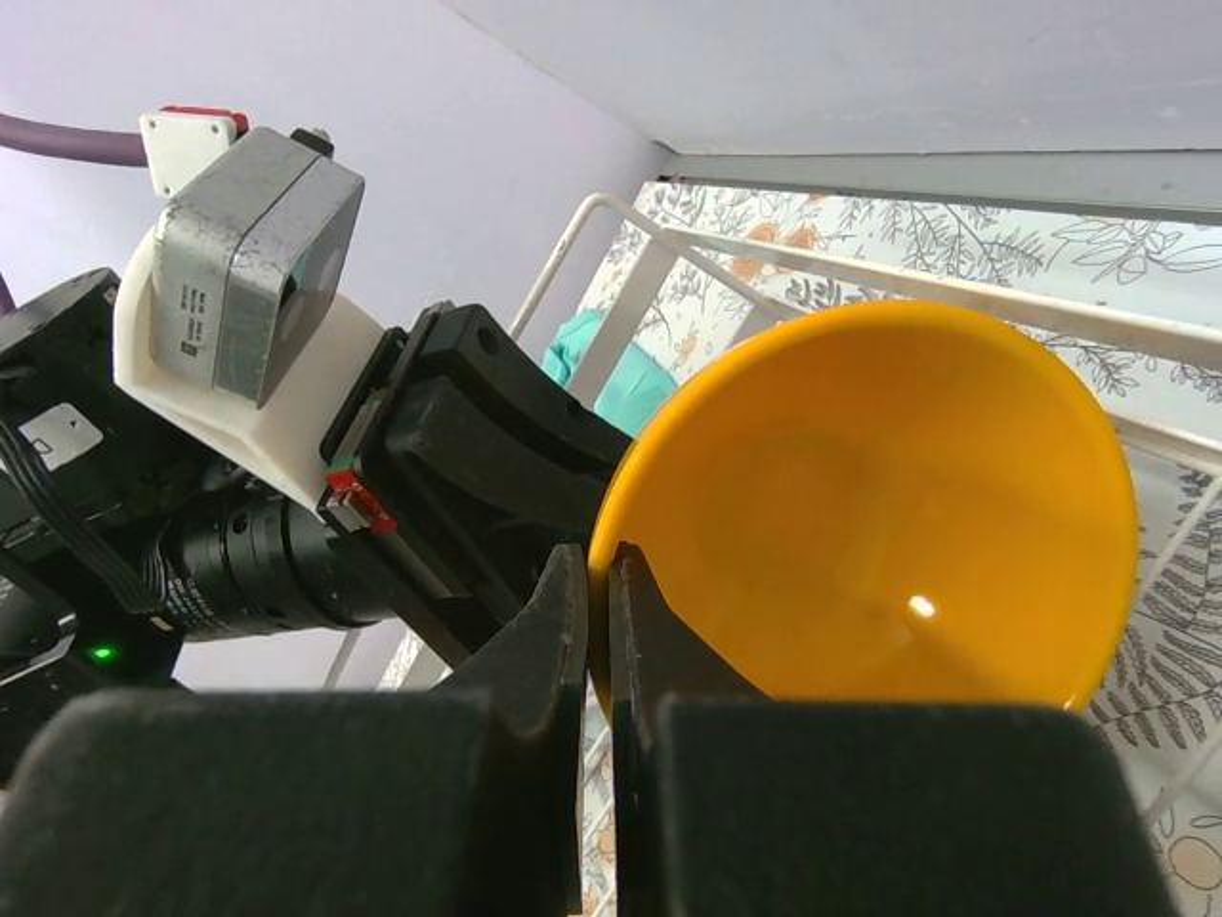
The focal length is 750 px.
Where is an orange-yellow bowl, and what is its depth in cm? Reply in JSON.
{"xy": [881, 505], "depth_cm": 17.4}
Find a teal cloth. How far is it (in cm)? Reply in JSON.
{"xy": [638, 386], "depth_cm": 47.0}
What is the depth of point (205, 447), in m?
0.213
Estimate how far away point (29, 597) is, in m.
0.215
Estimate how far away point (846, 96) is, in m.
0.357
